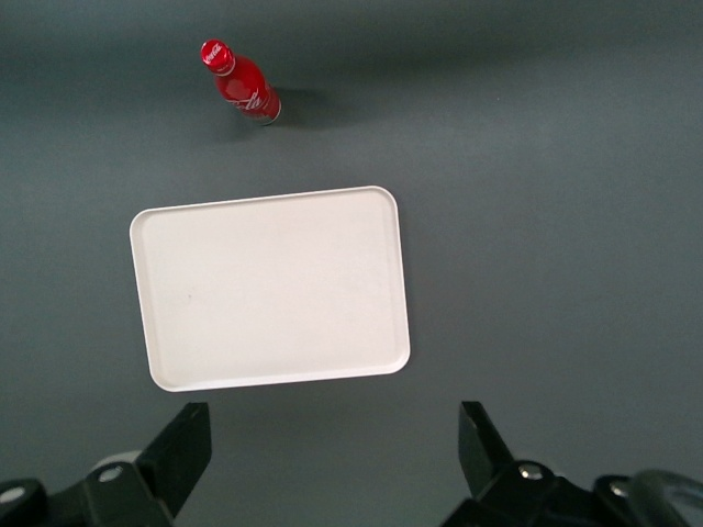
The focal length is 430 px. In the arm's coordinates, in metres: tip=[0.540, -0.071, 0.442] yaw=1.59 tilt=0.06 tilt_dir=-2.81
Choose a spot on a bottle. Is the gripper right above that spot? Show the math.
Bottle: at (240, 81)
Spot straight below the gripper: (357, 277)
Offset right in the picture ≈ -0.117 m
Offset up in the picture ≈ 0.226 m
Picture right, in the arm's axes = (cos(yaw), sin(yaw)) = (cos(1.59), sin(1.59)) = (-0.019, 1.000)
Picture up, in the arm's axes = (-sin(yaw), cos(yaw)) = (-1.000, -0.019)
Move = offset right · picture right + offset up · picture up = -0.117 · (-0.019, 1.000) + 0.226 · (-1.000, -0.019) = (-0.224, -0.121) m
New position = tip + move = (0.540, -0.071) + (-0.224, -0.121) = (0.316, -0.192) m
Length of the move = √((-0.224)² + (-0.121)²) = 0.255 m
Lined up (within 0.02 m)? 0.255 ≥ 0.02, so no
